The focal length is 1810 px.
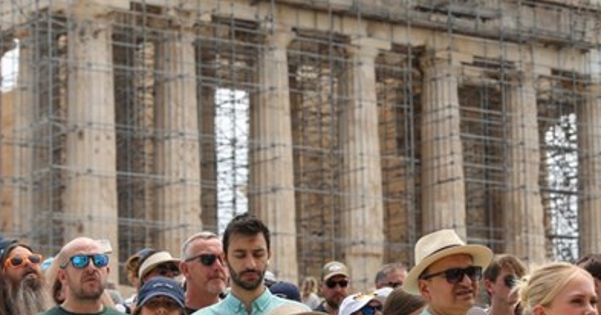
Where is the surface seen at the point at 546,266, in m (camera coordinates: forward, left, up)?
(7.70, -1.05, -0.47)

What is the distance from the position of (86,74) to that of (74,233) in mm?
3122

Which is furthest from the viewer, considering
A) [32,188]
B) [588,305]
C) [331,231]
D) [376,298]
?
[331,231]

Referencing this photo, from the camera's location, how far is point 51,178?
3549 cm

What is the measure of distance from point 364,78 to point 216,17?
4093 mm

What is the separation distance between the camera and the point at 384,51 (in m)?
41.2

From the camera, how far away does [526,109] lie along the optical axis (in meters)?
43.6

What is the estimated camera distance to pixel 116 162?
39292mm

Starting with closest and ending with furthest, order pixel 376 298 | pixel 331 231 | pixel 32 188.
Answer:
pixel 376 298
pixel 32 188
pixel 331 231

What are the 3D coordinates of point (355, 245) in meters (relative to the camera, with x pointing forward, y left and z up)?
(39.52, -1.20, -1.92)

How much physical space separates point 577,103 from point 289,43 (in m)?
9.32

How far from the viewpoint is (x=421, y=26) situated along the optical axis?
4182cm

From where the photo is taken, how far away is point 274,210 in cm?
3786

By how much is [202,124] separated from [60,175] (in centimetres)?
671

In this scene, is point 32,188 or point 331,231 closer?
point 32,188

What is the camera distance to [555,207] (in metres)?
46.7

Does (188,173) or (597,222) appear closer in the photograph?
(188,173)

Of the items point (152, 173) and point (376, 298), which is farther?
point (152, 173)

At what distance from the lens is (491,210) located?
45.7 metres

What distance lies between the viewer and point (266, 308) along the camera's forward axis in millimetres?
9678

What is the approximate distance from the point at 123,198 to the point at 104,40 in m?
4.83

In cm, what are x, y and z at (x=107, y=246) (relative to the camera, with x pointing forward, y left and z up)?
(963, 102, -47)

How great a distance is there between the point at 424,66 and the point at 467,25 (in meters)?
1.40
